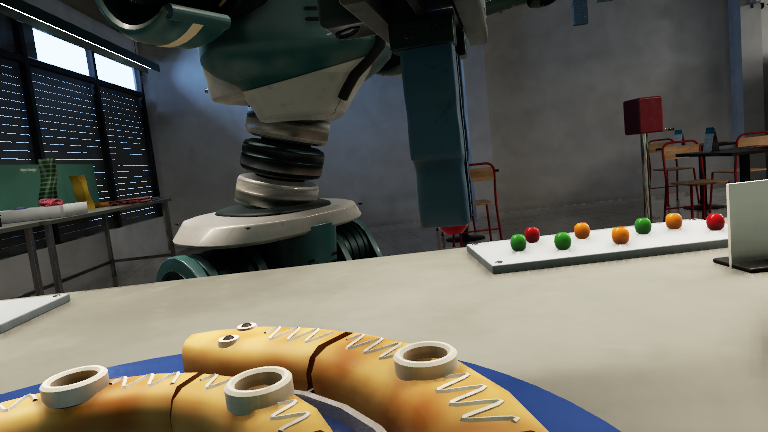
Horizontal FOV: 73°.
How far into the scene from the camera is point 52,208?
12.342ft

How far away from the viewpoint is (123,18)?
543mm

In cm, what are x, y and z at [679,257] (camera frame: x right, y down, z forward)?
(23.6, 3.3, 41.5)

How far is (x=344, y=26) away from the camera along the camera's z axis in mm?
223

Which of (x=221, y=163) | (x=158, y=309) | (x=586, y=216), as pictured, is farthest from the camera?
(x=221, y=163)

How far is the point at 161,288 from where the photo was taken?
51.7cm

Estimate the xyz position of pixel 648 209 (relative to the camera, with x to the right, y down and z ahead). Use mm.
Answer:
(1536, -38, 3026)

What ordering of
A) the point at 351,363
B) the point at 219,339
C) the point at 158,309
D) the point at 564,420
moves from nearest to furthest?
1. the point at 564,420
2. the point at 351,363
3. the point at 219,339
4. the point at 158,309

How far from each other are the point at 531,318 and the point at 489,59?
7691mm

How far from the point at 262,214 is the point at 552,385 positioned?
1.775ft

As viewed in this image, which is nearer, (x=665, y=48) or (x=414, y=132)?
(x=414, y=132)

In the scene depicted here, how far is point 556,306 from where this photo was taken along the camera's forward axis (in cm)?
32.6

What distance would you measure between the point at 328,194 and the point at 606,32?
465.3 centimetres

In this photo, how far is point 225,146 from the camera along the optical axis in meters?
7.49

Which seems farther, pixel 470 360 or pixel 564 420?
pixel 470 360

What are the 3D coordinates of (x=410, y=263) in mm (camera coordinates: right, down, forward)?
(26, 46, 506)

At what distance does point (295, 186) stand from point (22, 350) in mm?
428

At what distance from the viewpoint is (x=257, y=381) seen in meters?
0.18

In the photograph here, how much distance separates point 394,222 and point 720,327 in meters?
7.43

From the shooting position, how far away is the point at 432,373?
0.17 metres

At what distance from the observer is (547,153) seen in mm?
7674

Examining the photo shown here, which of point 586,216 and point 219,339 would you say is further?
point 586,216

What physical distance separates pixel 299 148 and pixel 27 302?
37.7 centimetres
